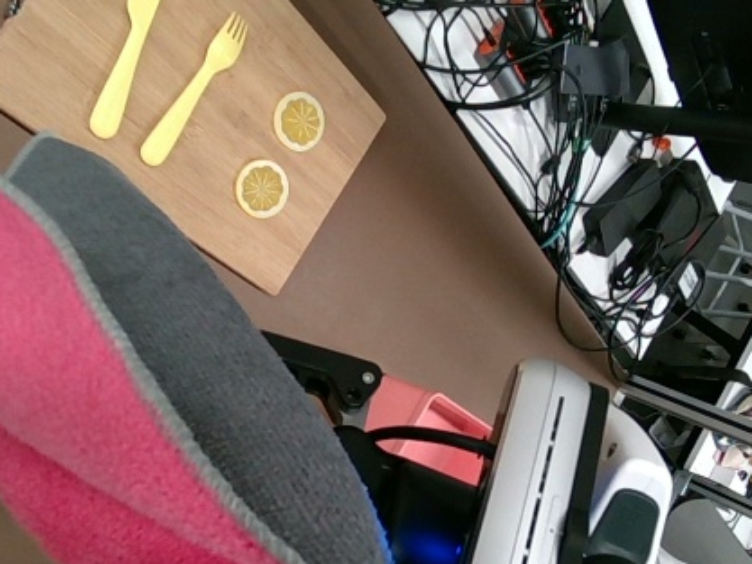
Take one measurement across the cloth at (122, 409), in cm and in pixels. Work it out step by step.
True size ≈ 7.2 cm
Edge pixels: (4, 500), (245, 317)
Apparent size = √((245 − 4)² + (500 − 317)²) = 303 px
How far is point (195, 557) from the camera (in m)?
0.152
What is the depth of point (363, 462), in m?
0.248
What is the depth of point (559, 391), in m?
0.249
